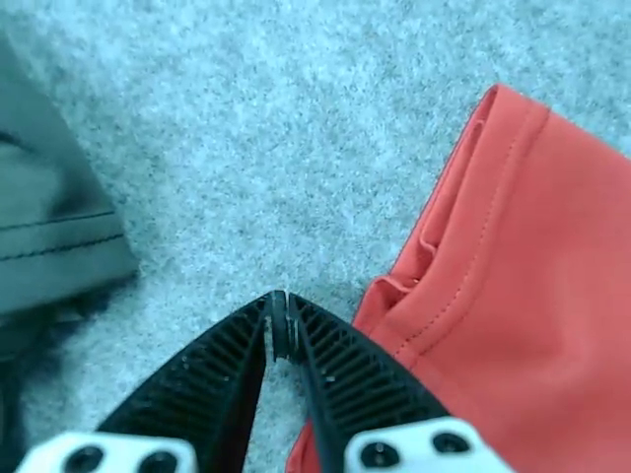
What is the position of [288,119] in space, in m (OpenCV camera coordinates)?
(-0.005, -0.034, 0.139)

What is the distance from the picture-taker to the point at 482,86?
0.472ft

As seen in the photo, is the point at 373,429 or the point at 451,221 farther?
the point at 451,221

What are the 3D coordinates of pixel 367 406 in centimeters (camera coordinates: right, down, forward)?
(1.2, 3.4, 8.6)

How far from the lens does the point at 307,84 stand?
0.459ft

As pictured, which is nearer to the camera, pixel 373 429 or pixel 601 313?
pixel 373 429

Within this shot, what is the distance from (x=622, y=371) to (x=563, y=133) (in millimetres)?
73

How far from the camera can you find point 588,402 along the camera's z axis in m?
0.130

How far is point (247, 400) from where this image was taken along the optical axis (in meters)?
0.101

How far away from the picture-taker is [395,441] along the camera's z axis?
7.5 cm

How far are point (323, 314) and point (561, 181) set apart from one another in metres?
0.084

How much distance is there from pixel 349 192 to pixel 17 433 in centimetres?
12.1

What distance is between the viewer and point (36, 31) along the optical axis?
0.444ft

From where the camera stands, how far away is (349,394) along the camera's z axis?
0.290ft

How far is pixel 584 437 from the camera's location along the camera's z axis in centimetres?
13.1

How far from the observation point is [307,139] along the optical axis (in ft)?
0.457

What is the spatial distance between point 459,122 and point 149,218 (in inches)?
3.98

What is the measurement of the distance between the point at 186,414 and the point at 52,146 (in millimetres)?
75

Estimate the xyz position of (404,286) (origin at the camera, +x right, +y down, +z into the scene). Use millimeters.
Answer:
(29, 16, 128)
